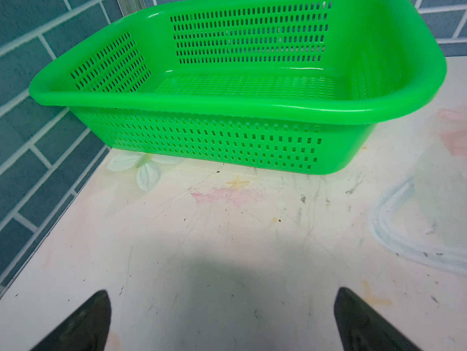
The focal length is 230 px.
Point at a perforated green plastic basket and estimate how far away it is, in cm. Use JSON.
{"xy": [221, 107], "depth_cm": 15.9}
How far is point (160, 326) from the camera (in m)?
0.160
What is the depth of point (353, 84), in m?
0.284
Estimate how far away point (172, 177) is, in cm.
25.0
